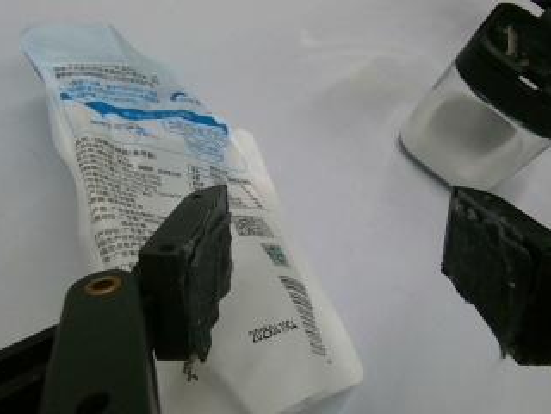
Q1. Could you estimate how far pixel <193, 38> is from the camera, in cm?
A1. 25.9 centimetres.

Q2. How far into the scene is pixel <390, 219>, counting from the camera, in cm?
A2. 21.6 centimetres.

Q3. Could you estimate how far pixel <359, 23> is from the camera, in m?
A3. 0.325 metres.

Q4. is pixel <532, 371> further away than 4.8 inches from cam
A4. Yes.

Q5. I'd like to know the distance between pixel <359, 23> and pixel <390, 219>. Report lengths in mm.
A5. 202 millimetres.

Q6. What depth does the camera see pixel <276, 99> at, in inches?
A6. 9.7 inches.

